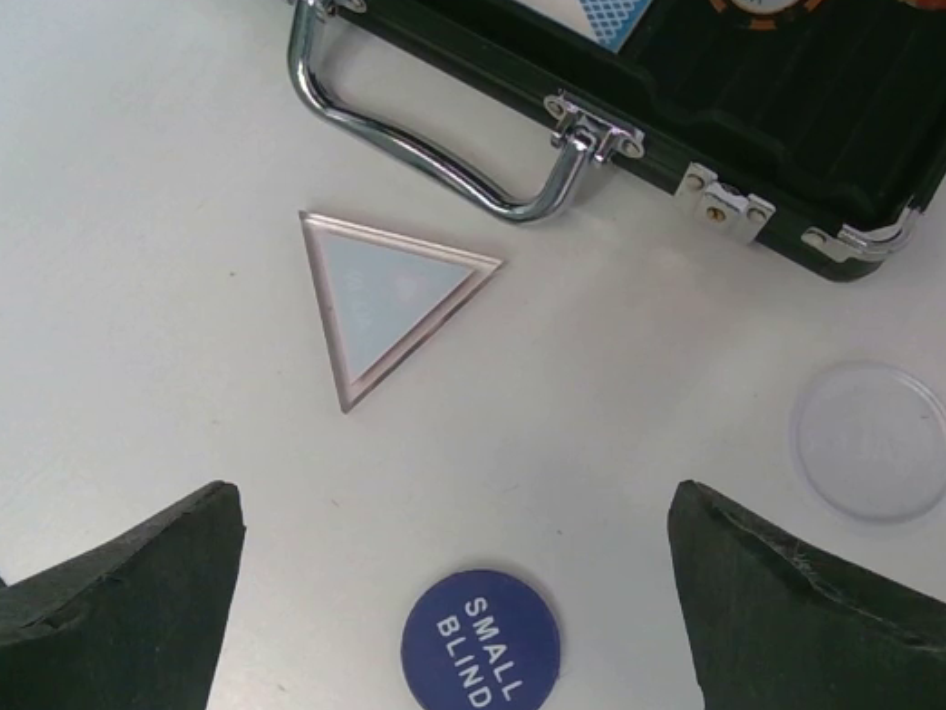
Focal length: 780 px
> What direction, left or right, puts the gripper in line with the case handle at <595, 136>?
Easy: right.
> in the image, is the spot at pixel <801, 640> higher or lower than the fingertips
In the image, the spot at pixel <801, 640> appears lower than the fingertips.
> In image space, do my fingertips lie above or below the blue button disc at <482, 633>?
In the camera image, the fingertips are above the blue button disc at <482, 633>.
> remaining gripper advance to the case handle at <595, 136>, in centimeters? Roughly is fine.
13 centimeters more.
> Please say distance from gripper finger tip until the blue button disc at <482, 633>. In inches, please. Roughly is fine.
Around 4 inches to the blue button disc at <482, 633>.
